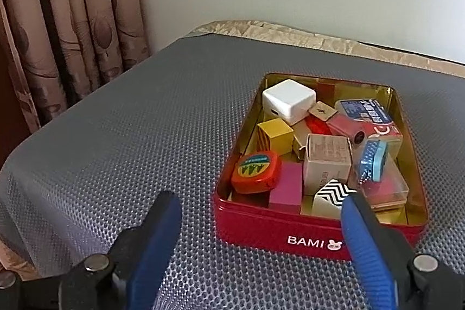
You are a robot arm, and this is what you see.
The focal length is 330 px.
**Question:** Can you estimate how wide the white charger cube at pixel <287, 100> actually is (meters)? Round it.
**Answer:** approx. 0.06 m

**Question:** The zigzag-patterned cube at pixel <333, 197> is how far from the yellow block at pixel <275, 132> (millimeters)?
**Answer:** approx. 108 mm

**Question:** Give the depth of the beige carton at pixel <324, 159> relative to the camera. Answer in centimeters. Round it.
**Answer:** approx. 31 cm

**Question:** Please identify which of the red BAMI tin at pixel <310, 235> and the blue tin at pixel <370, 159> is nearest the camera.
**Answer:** the red BAMI tin

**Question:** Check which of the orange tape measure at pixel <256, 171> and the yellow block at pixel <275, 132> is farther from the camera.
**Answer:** the yellow block

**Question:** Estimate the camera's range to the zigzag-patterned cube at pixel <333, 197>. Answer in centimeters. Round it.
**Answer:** approx. 28 cm

